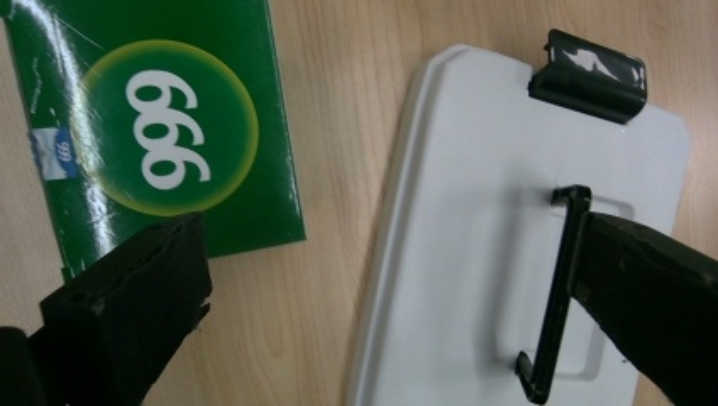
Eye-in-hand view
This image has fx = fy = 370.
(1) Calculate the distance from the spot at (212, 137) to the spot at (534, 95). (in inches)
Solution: About 6.4 inches
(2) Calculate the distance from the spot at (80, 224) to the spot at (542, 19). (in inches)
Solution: About 10.1 inches
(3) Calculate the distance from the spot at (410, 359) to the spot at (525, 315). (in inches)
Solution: About 2.8 inches
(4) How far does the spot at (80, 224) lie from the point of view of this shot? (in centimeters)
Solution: About 11.1 centimeters
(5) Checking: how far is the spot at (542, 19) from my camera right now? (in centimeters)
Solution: About 22.4 centimeters
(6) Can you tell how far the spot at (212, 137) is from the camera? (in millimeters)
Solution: About 117 millimeters
